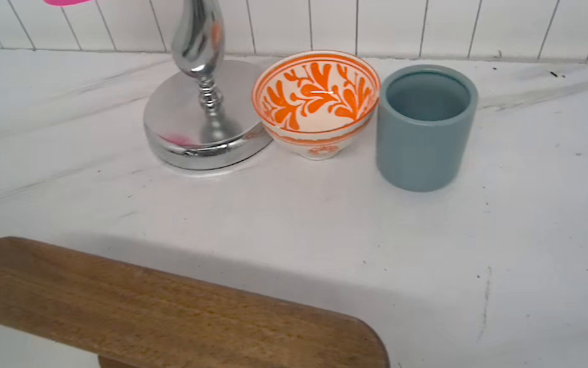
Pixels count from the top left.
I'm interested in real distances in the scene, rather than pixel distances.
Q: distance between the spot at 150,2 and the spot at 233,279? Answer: Around 399 millimeters.
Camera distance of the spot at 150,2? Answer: Around 573 millimeters.
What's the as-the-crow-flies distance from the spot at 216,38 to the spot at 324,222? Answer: Around 181 millimeters.
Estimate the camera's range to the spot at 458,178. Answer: Around 383 millimeters.
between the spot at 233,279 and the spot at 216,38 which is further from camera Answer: The spot at 216,38.
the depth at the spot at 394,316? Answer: Around 300 millimeters.
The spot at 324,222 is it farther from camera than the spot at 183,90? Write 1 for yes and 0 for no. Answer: 0
